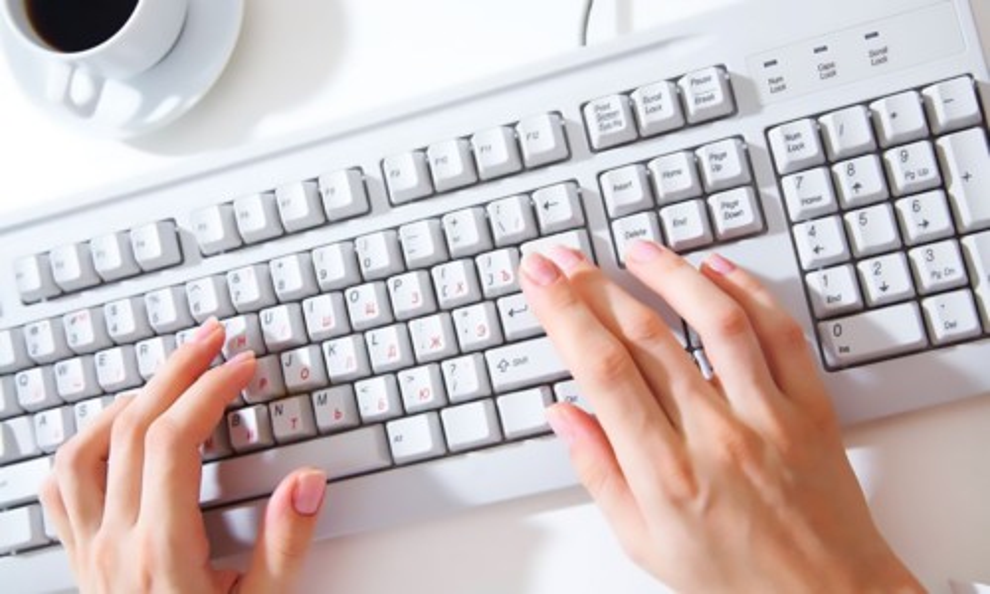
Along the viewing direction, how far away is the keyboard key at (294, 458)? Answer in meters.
~0.563 meters
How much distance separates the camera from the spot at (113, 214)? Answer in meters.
~0.578 meters
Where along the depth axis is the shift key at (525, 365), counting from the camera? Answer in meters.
~0.549 meters
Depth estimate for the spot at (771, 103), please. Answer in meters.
~0.541 meters
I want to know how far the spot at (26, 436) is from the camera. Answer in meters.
~0.583 meters
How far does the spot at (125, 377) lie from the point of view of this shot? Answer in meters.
~0.576 meters
